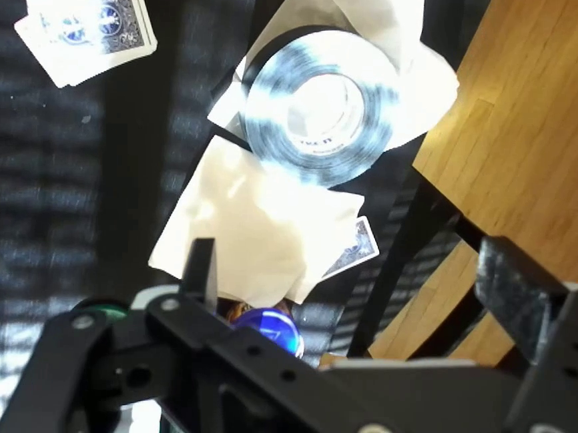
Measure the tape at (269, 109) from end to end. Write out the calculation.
Real size ≈ 14.3 cm
Opposite edges: (289, 173), (361, 38)
Size in pixels = √((361 − 289)² + (173 − 38)²) = 153 px
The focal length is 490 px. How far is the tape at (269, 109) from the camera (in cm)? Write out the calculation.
Depth = focal length × real size / size in pixels = 490 × 14.3 / 153 = 45.8 cm
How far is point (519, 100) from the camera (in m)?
1.447
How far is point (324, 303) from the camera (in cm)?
65.0
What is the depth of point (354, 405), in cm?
7.4
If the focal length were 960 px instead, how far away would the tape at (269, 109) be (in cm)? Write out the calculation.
Depth = focal length × real size / size in pixels = 960 × 14.3 / 153 = 89.7 cm
